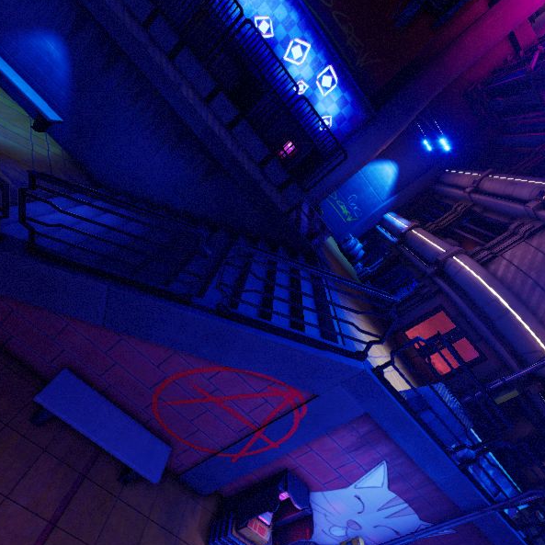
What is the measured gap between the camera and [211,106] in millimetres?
9202

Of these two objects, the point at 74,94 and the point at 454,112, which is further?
the point at 454,112

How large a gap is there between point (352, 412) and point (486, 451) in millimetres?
2861

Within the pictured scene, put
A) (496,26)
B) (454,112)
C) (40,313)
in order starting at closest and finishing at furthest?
1. (40,313)
2. (496,26)
3. (454,112)

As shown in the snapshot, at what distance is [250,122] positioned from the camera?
9396 mm

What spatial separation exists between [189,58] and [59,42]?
391cm

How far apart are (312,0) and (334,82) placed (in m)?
3.60

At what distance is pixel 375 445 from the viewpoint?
578 centimetres

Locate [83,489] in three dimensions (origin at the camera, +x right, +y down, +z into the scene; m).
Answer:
(-3.11, 3.56, 4.72)

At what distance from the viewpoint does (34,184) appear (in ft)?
13.5

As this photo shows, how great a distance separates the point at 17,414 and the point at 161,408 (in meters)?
2.20

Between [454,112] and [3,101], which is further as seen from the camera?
[454,112]

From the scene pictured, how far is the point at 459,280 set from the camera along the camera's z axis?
12.5m

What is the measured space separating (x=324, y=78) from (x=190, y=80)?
7905 millimetres

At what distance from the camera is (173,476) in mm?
6035

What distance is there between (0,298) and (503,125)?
82.4 feet

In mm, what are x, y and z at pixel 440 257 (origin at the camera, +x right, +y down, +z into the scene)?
(7745, -667, 13704)

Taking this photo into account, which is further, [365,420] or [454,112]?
[454,112]

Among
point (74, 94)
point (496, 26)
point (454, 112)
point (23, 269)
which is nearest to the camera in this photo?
point (23, 269)

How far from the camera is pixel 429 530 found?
5649mm

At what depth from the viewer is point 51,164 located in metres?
8.89

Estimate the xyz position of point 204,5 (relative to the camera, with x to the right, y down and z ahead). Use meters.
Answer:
(-1.92, -7.53, 8.37)

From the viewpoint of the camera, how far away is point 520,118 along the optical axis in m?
16.6
